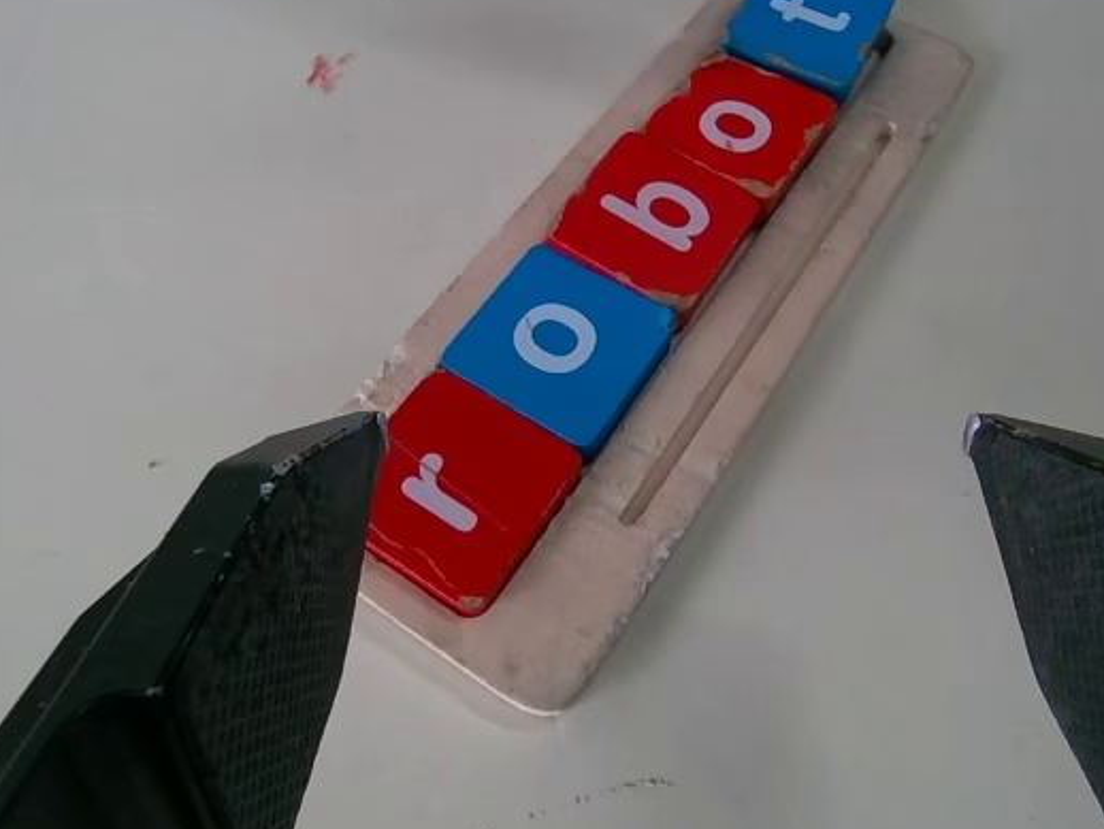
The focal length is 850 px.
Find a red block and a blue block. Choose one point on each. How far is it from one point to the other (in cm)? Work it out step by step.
Red block: at (474, 484), depth ~ 13.8 cm
Blue block: at (563, 344), depth ~ 15.1 cm
Gap across the image ~ 2.8 cm
Depth gap = 15.1 - 13.8 = 1.3 cm
Distance = sqrt(gap across the image**2 + depth gap**2) = sqrt(2.8**2 + 1.3**2) = 3.1 cm
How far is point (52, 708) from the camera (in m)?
0.055
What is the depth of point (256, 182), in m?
0.177
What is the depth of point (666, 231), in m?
0.161
